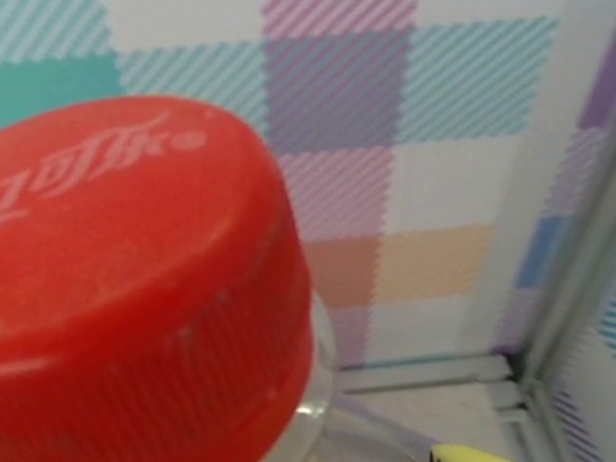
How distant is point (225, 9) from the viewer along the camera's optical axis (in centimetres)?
35.7

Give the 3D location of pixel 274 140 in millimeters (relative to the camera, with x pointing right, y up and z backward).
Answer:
(-23, 60, -428)

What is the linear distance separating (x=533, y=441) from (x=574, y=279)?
0.162 m

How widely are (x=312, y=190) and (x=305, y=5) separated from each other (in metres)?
0.141

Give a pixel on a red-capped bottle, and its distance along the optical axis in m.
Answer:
(79, 321), 0.044 m

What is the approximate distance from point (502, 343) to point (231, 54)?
0.416 metres

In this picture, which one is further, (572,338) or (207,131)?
(572,338)

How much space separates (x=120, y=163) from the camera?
60mm

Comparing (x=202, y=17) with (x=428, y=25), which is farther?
(x=428, y=25)

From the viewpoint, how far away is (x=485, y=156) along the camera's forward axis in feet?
1.538

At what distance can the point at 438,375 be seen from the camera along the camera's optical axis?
63.0cm

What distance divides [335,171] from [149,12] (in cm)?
16.9

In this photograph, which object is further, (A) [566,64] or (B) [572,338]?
(B) [572,338]

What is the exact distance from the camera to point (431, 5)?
1.238 feet

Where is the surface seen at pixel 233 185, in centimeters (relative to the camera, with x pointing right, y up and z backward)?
(-0.6, 0.4, -5.5)

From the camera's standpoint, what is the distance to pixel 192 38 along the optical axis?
0.365 m

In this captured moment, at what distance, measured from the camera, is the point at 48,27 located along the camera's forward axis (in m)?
0.345

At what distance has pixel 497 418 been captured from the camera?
59.5 cm
